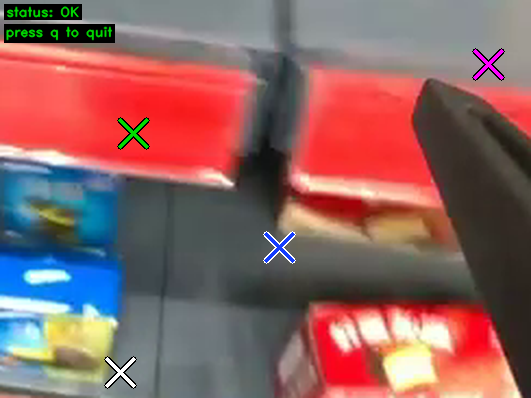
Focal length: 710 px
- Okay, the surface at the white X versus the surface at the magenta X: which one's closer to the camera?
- the surface at the magenta X
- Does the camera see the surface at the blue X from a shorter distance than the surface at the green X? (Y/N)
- N
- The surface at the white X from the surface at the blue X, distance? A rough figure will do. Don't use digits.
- eighteen centimetres
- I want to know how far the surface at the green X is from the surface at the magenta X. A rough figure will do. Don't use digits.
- eleven centimetres
